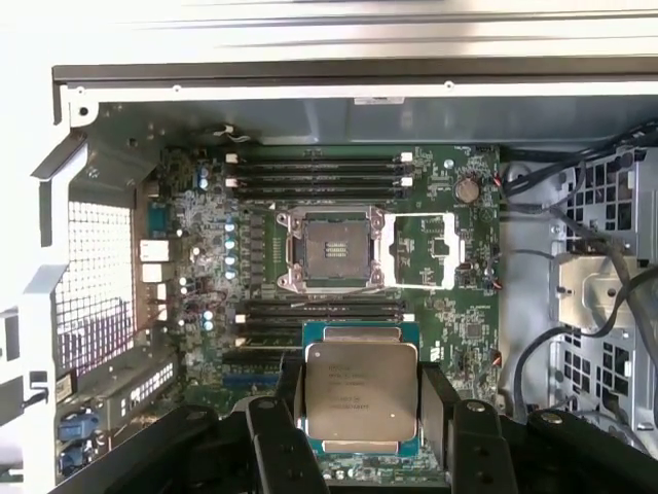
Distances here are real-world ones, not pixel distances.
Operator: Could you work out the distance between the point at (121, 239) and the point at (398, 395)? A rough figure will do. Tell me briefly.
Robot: Just about 0.25 metres.
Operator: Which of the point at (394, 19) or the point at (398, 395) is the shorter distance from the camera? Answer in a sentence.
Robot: The point at (398, 395) is the nearer one.
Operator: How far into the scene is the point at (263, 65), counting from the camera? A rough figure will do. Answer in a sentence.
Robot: The camera is 0.20 metres from the point at (263, 65).
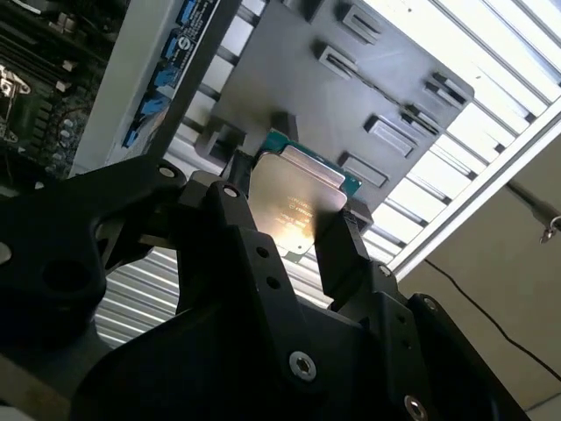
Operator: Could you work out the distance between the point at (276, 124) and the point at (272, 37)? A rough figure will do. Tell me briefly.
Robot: Just about 0.08 metres.
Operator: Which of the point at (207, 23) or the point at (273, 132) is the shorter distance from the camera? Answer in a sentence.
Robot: The point at (273, 132) is the nearer one.
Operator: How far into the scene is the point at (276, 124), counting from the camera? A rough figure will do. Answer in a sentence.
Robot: The camera is 0.36 metres from the point at (276, 124).
